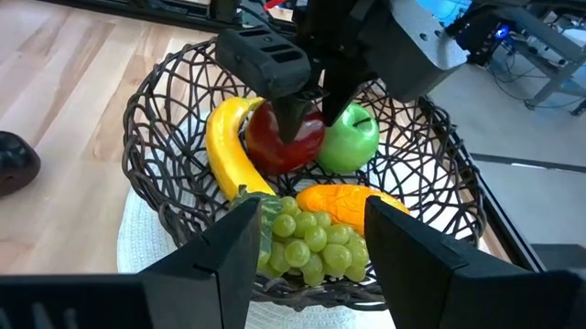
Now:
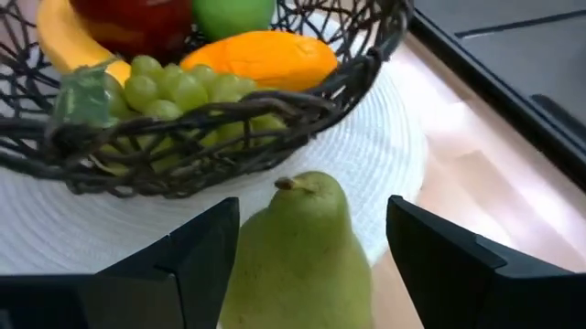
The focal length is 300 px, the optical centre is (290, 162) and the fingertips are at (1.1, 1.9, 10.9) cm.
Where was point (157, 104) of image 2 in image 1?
[298, 246]
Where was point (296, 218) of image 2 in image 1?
out of view
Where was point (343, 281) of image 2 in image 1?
out of view
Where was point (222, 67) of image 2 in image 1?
[331, 208]
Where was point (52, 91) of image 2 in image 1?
[198, 172]
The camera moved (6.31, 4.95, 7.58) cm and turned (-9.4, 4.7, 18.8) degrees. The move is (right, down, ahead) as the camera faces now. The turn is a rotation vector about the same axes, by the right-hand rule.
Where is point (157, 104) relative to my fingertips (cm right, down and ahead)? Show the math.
Match in image 1: (298, 246)
Lens distortion: small
With the camera's turn undone = (298, 246) rotated by (9.4, -4.7, -18.8) degrees = (292, 193)
Shift in x = 292 - 157 = 135 px
Pixels from centre = 292 - 290 = 2 px
Depth = (focal length * move right - pixels from centre * move ahead) / shift = (300 * 6.31 - 2 * 7.58) / 135 = (1893 - 15.16) / 135 = 1877.84 / 135 = 13.9 cm
Right of the camera = (x - centre x) * depth / focal length = (157 - 290) * 13.9 / 300 = -6.2 cm
Down from the camera = (y - centre y) * depth / focal length = (104 - 162) * 13.9 / 300 = -2.7 cm
Offset = (right, down, depth) - fingertips = (-6.2, -2.7, 13.9) - (1.1, 1.9, 10.9) = (-7.3, -4.6, 3.0) cm
Would closing now pinch that exact spot? no
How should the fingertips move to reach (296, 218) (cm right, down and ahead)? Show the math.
Match in image 1: out of view, so can't triangulate
Estimated depth ~ 11.0 cm
Right of the camera = (x - centre x) * depth / focal length = (296 - 290) * 11.0 / 300 = 0.2 cm
Down from the camera = (y - centre y) * depth / focal length = (218 - 162) * 11.0 / 300 = 2.1 cm
Offset = (right, down, depth) - fingertips = (0.2, 2.1, 11.0) - (1.1, 1.9, 10.9) = (-0.9, 0.2, 0.1) cm
Would closing now pinch that exact spot? yes
